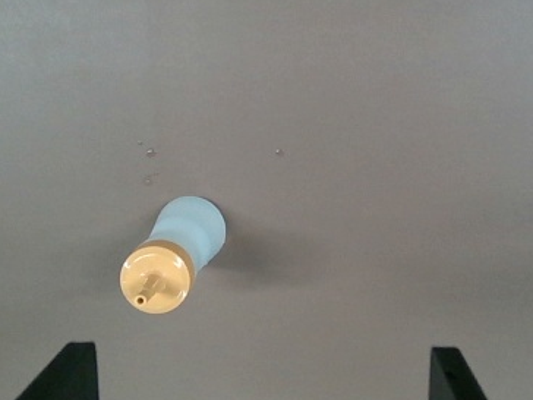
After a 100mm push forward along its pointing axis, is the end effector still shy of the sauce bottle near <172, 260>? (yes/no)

Yes

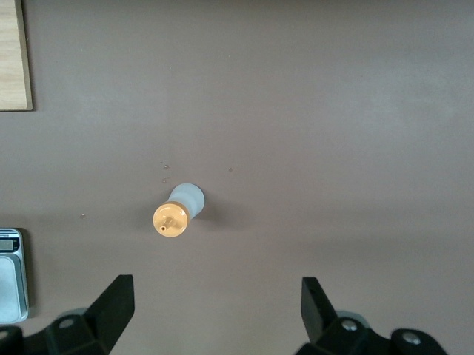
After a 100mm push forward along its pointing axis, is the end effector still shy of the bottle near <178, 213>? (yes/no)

Yes

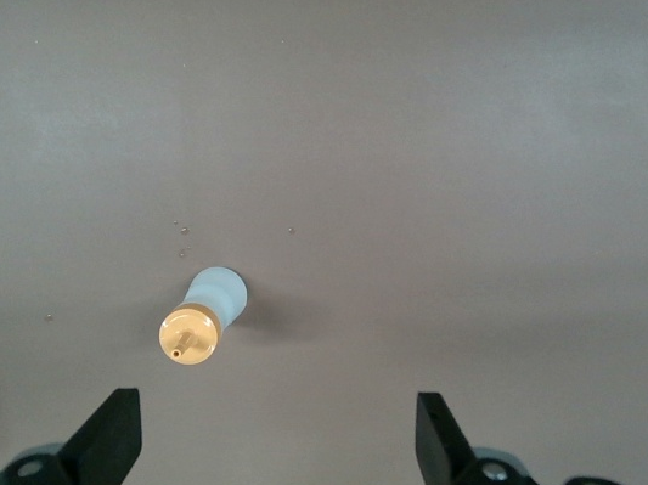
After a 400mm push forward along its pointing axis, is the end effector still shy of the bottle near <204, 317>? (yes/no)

No

